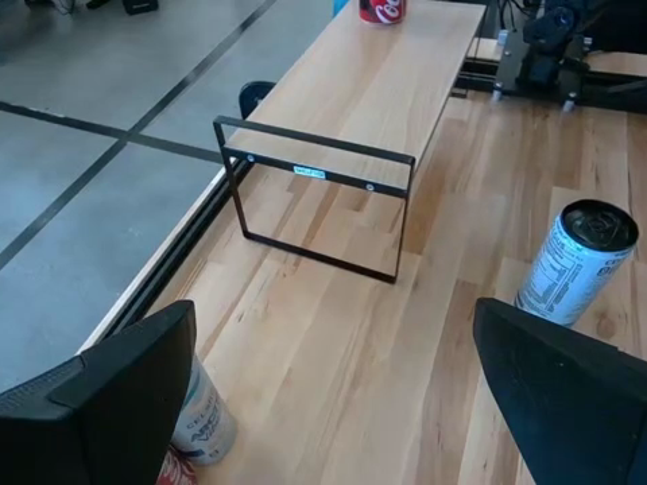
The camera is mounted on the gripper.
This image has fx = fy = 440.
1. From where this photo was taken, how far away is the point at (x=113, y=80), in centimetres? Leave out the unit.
248.6
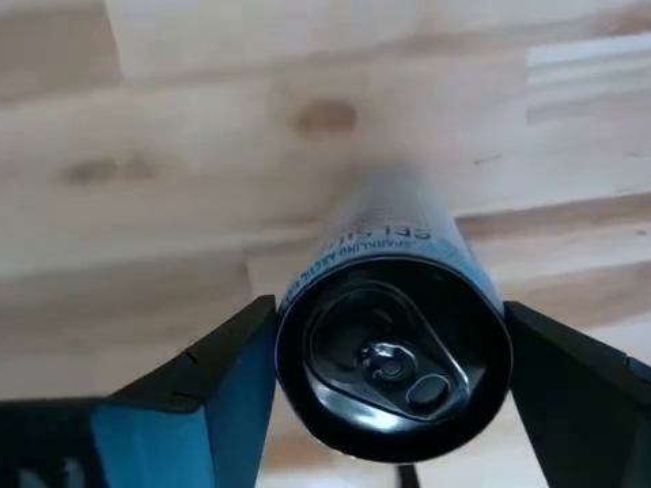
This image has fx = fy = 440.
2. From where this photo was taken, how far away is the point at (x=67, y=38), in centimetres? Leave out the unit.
22.2
